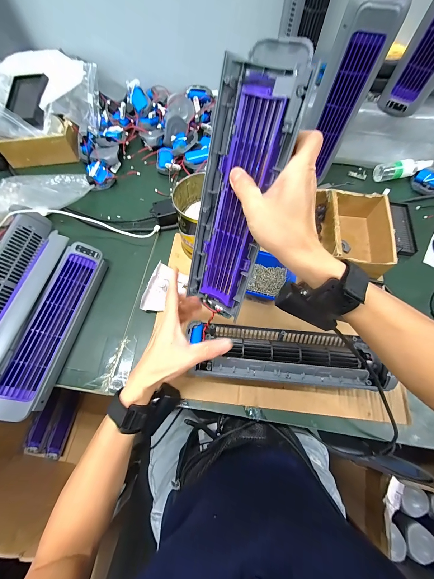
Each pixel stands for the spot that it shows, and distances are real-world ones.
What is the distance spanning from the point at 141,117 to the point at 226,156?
0.521m

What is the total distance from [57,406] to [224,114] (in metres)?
1.114

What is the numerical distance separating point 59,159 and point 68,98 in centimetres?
15.3

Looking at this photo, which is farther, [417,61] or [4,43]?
[4,43]

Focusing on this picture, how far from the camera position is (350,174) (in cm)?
60.8

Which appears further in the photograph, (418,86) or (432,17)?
(418,86)

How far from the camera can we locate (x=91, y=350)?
41.2cm

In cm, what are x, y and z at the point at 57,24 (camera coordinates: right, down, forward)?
(-43.8, -72.8, 64.3)

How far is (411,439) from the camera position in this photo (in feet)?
1.204

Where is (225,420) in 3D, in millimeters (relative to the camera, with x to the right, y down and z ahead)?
(16, 232, 417)

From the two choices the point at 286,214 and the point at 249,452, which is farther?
the point at 249,452

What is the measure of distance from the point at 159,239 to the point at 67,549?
18.33 inches

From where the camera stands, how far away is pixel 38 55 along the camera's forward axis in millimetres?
555

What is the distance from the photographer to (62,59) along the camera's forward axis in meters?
0.561

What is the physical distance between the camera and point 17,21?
578mm

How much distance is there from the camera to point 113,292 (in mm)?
459

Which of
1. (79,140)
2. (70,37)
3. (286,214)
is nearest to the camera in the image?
(286,214)

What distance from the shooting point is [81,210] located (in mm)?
539

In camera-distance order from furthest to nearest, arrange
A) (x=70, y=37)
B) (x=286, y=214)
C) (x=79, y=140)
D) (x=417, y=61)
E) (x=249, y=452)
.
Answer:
(x=70, y=37) → (x=79, y=140) → (x=417, y=61) → (x=249, y=452) → (x=286, y=214)

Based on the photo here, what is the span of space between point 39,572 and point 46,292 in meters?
0.339

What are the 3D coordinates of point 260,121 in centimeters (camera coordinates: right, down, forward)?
(4.2, -16.2, 22.6)

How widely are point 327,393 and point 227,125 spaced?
408mm

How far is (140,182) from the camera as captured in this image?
575 millimetres
